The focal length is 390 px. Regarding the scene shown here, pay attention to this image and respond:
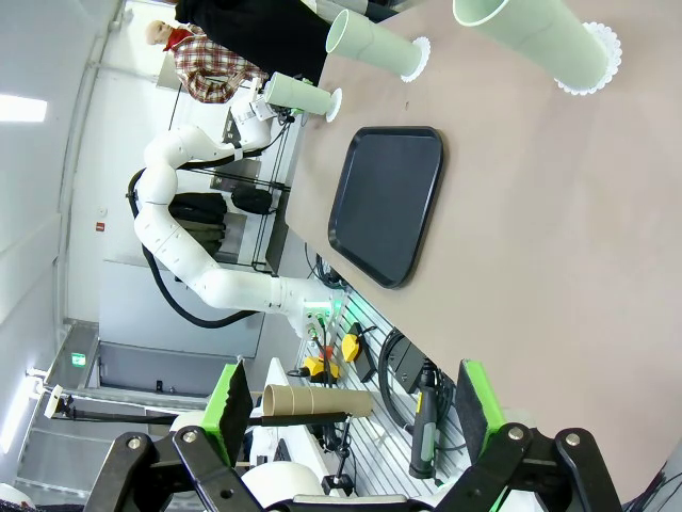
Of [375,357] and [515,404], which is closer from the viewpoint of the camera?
[515,404]

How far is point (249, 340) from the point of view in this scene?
15.858 feet

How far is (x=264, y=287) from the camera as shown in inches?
41.52

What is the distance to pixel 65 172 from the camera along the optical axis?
320.7 cm

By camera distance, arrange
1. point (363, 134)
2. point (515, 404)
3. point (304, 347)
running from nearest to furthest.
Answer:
1. point (515, 404)
2. point (363, 134)
3. point (304, 347)

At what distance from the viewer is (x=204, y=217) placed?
13.028 ft

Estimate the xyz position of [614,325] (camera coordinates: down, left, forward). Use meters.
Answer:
(0.052, -0.244, 0.282)

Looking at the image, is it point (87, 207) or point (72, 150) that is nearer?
point (72, 150)

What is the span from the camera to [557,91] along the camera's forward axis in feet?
1.169

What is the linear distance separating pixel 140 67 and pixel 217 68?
2213 millimetres

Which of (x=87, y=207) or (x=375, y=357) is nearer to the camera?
(x=375, y=357)

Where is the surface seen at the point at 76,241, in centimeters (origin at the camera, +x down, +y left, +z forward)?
(-30.6, 308.2, 375.4)

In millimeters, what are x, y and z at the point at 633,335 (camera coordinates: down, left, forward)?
(58, -252, 262)

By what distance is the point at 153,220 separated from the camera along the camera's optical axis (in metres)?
0.925

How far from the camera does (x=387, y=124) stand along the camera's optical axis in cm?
70.6

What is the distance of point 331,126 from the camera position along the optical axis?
38.09 inches

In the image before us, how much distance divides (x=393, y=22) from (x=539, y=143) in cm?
54.2

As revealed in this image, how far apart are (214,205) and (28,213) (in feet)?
6.561

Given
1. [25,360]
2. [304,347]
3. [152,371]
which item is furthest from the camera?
[152,371]

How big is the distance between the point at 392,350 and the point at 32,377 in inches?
149.34

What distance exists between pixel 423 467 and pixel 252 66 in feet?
7.380

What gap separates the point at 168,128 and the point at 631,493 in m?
4.527

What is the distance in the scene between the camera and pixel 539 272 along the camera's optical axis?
369 millimetres
